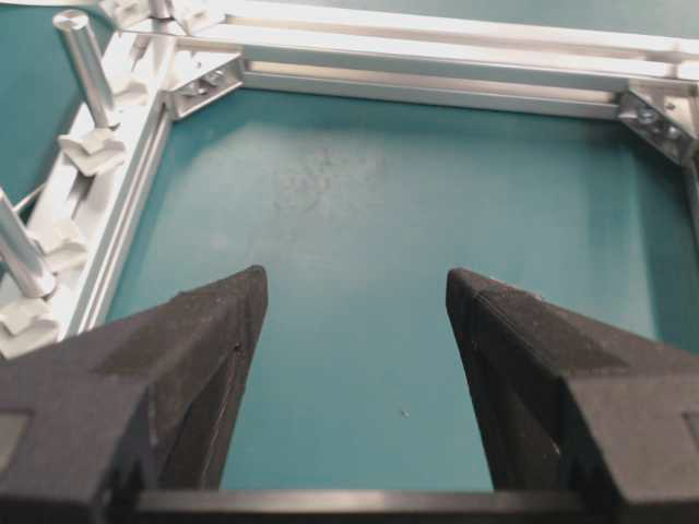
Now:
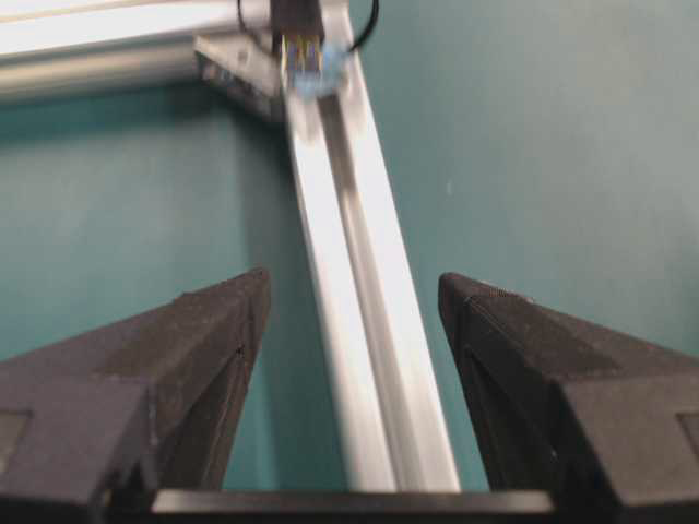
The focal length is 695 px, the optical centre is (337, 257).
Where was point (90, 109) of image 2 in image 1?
[513, 125]
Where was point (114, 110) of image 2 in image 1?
[533, 130]
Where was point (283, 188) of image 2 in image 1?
[678, 221]
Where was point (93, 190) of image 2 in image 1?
[516, 185]
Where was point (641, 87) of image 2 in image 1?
out of view
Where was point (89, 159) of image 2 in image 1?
[512, 162]
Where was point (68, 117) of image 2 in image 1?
[495, 127]
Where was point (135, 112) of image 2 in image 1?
[551, 136]
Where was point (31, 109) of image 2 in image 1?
[466, 114]
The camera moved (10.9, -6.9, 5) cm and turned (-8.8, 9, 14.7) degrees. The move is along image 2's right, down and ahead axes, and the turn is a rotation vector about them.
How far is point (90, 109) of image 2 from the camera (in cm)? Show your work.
Match in image 1: (513, 125)
Lens distortion: small
Without the rotation = (513, 125) rotated by (8.8, -9, -14.7) degrees = (353, -12)
Shift in x = 353 - 90 = 263 px
Pixels from centre = 353 - 337 = 16 px
Depth = (focal length * move right - pixels from centre * move ahead) / shift = (695 * 10.9 - 16 * 5) / 263 = (7575.5 - 80) / 263 = 7495.5 / 263 = 28.5 cm
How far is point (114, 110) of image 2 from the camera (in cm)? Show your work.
Match in image 1: (533, 130)
Lens distortion: small
Without the rotation = (533, 130) rotated by (8.8, -9, -14.7) degrees = (374, -12)
Shift in x = 374 - 114 = 260 px
Pixels from centre = 374 - 337 = 37 px
Depth = (focal length * move right - pixels from centre * move ahead) / shift = (695 * 10.9 - 37 * 5) / 260 = (7575.5 - 185) / 260 = 7390.5 / 260 = 28.4 cm
